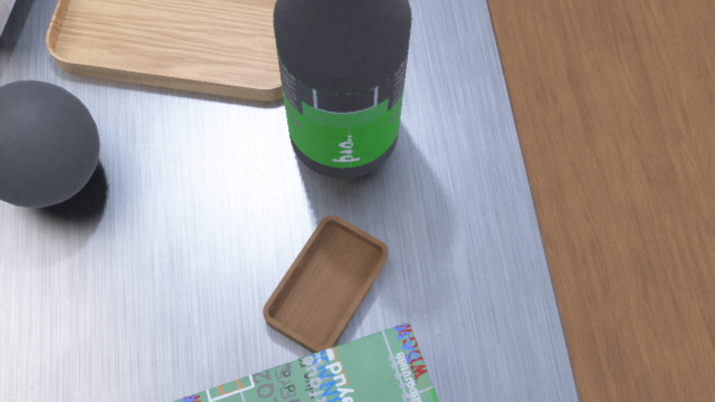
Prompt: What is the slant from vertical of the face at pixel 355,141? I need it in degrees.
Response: approximately 0 degrees

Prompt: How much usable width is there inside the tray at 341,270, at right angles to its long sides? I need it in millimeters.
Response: approximately 35 millimetres

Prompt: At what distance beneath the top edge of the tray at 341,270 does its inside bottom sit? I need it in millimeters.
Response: approximately 8 millimetres

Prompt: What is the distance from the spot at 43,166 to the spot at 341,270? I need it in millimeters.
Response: approximately 159 millimetres

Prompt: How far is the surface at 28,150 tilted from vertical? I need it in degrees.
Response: approximately 54 degrees

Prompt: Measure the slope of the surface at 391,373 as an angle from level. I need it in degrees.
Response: approximately 0 degrees

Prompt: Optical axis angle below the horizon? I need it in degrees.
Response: approximately 67 degrees

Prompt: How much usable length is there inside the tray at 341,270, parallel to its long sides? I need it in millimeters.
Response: approximately 62 millimetres

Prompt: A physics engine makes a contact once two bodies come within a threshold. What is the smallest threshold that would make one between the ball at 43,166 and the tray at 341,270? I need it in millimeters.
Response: approximately 114 millimetres

